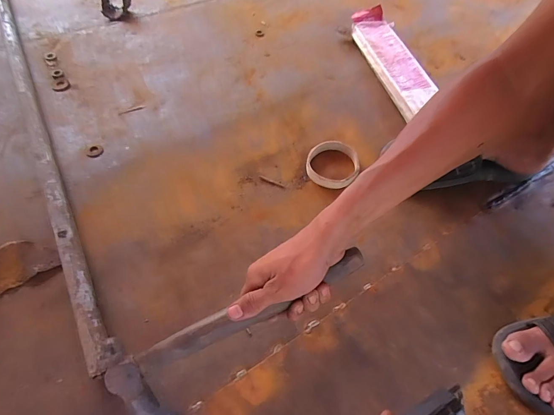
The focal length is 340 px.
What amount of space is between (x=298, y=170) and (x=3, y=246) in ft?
1.398

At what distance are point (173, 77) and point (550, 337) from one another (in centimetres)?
72.2

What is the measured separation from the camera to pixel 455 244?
0.493 metres

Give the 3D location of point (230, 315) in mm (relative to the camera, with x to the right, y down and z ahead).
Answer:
(-47, 109, 346)

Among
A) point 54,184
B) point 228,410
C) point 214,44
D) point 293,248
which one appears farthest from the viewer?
point 214,44

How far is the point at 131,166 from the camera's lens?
557 millimetres

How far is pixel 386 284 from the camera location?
455mm

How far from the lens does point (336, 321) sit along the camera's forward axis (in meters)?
0.427

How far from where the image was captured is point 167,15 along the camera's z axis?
0.794m

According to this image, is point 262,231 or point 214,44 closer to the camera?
point 262,231

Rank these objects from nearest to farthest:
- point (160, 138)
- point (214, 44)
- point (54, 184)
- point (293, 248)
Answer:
point (293, 248)
point (54, 184)
point (160, 138)
point (214, 44)

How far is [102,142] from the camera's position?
576mm

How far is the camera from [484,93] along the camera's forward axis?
31.0 centimetres

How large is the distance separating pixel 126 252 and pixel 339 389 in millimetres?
327

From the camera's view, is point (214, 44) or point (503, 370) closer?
point (503, 370)

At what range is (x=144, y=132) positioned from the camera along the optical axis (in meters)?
0.596

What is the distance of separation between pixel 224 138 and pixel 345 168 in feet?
0.721

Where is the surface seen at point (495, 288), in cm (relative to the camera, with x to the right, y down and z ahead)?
(30.4, 11.3, 45.9)

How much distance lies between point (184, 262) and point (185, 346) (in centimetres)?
14.5

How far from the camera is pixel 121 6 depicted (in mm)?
769

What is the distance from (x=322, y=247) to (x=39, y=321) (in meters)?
0.356

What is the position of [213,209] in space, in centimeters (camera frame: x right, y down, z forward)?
(-9.6, 0.3, 52.4)

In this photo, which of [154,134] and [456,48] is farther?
[456,48]
